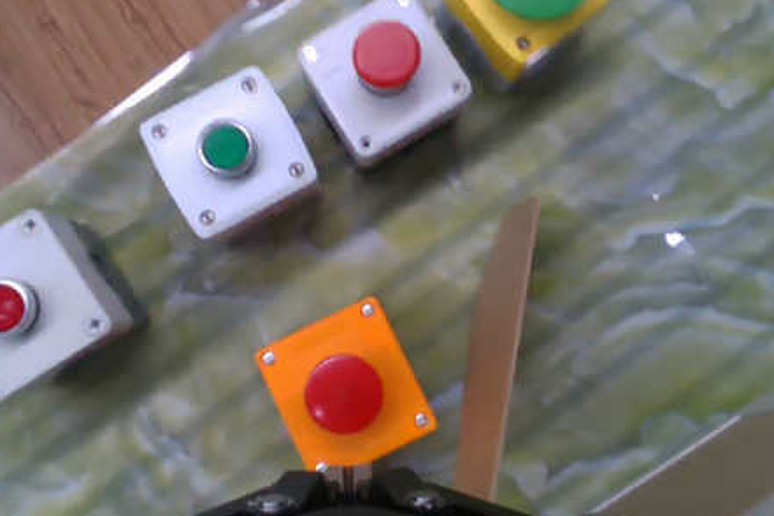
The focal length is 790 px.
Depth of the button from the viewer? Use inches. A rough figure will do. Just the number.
15
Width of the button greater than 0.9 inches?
Yes.
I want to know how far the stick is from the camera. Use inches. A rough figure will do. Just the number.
16
